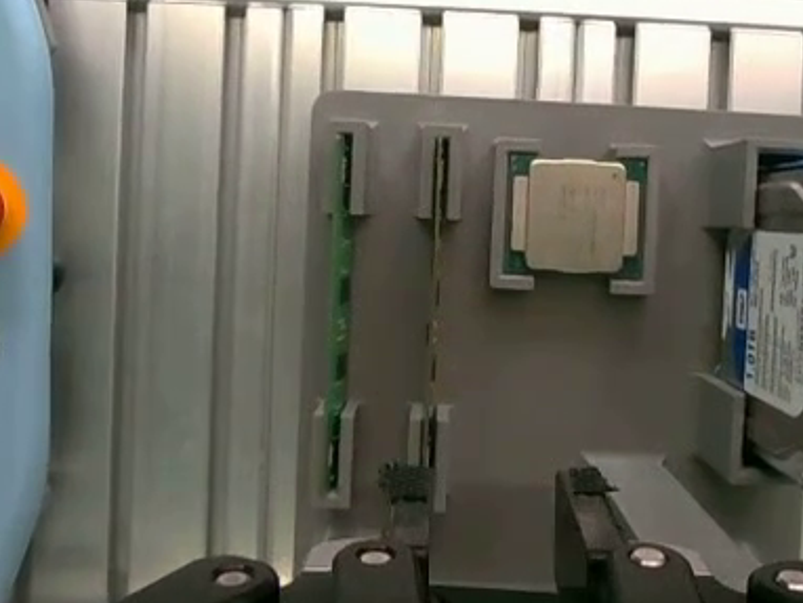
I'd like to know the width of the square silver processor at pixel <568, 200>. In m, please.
0.044 metres
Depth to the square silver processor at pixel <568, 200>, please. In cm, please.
32.0 centimetres
